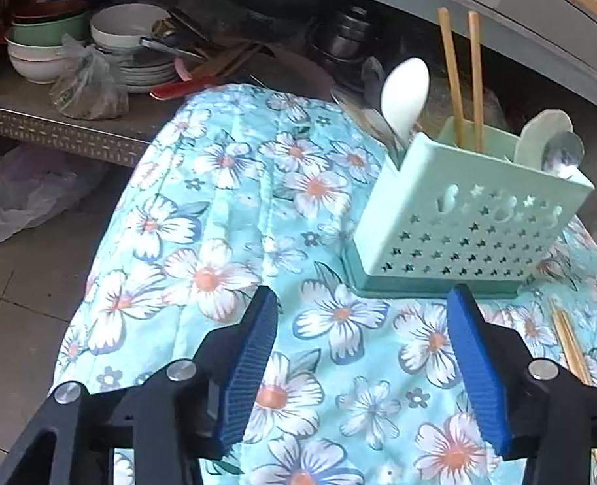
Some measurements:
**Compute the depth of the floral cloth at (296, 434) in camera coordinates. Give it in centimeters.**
22.4 centimeters

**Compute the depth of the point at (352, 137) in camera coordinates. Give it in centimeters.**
45.9 centimeters

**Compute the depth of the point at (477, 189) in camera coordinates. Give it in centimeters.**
26.0 centimeters

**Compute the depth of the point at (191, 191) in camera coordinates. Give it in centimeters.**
33.8 centimeters

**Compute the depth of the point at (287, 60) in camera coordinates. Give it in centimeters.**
71.2 centimeters

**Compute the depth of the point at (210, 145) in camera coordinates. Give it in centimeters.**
39.1 centimeters

